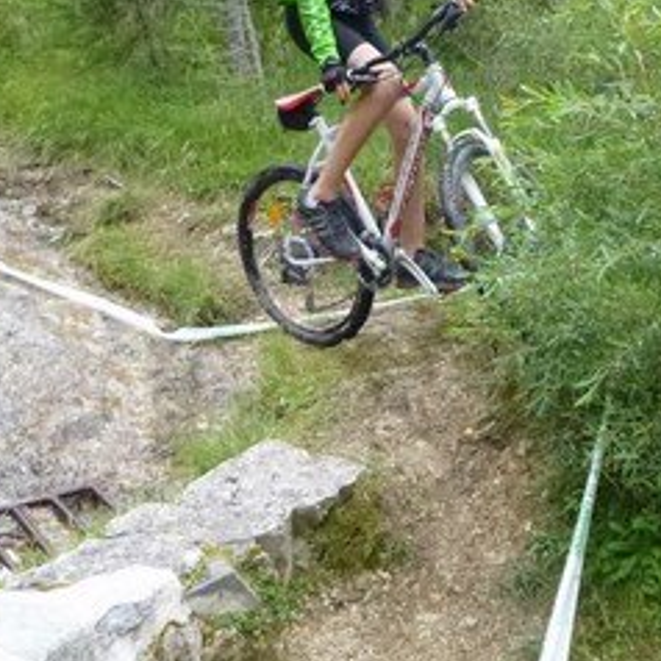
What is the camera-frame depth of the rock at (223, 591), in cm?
401.6
